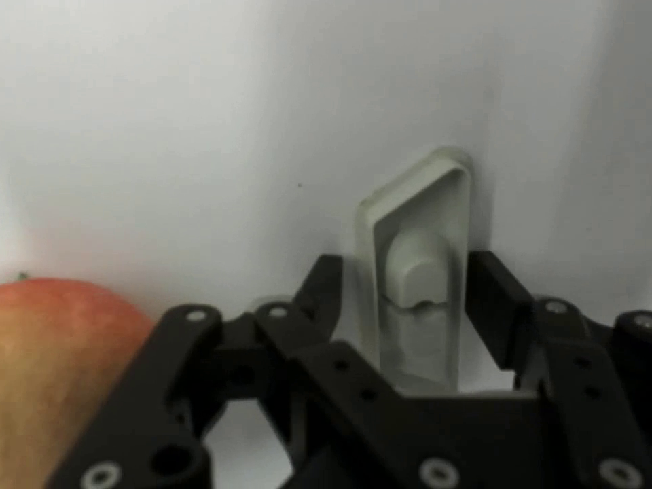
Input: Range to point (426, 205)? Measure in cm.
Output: 14.9 centimetres
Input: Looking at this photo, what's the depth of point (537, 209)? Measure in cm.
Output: 15.7 centimetres
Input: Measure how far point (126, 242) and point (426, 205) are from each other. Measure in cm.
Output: 8.9 centimetres
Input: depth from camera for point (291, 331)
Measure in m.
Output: 0.115 metres
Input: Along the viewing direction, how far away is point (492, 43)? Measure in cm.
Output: 13.3 centimetres
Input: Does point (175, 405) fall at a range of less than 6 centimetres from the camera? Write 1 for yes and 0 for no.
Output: 0
